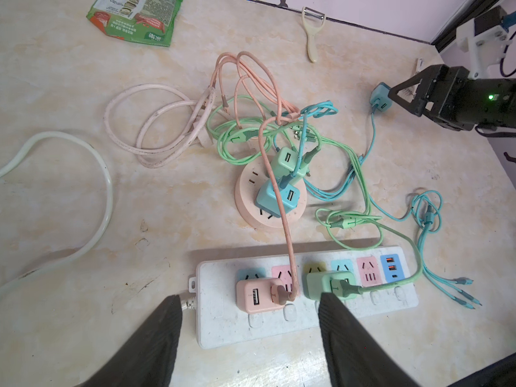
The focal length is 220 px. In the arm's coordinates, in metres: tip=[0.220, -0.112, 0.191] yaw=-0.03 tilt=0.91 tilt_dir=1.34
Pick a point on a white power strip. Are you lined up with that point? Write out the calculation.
White power strip: pixel (227, 325)
Spot straight below the gripper: (210, 296)
Gap right in the picture ≈ 0.019 m
Gap up in the picture ≈ -0.025 m
Picture right, in the arm's axes = (cos(yaw), sin(yaw)) = (cos(-0.03), sin(-0.03)) = (1.000, -0.030)
Picture up, in the arm's axes = (-sin(yaw), cos(yaw)) = (0.030, 1.000)
Move = gap right × picture right + gap up × picture up = 0.019 × (1.000, -0.030) + (-0.025) × (0.030, 1.000) = (0.018, -0.026) m
Target = tip + move = (0.220, -0.112) + (0.018, -0.026) = (0.238, -0.138) m
Distance to move = √(0.018² + (-0.026)²) = 0.032 m
Lined up (within 0.02 m)? 0.032 ≥ 0.02, so no
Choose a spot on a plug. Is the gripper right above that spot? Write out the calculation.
Plug: pixel (255, 291)
Spot straight below the gripper: (210, 296)
Gap right in the picture ≈ 0.037 m
Gap up in the picture ≈ 0.005 m
Picture right, in the arm's axes = (cos(yaw), sin(yaw)) = (cos(-0.03), sin(-0.03)) = (1.000, -0.030)
Picture up, in the arm's axes = (-sin(yaw), cos(yaw)) = (0.030, 1.000)
Move = gap right × picture right + gap up × picture up = 0.037 × (1.000, -0.030) + 0.005 × (0.030, 1.000) = (0.037, 0.004) m
Target = tip + move = (0.220, -0.112) + (0.037, 0.004) = (0.257, -0.108) m
Distance to move = √(0.037² + 0.004²) = 0.037 m
Lined up (within 0.02 m)? 0.037 ≥ 0.02, so no
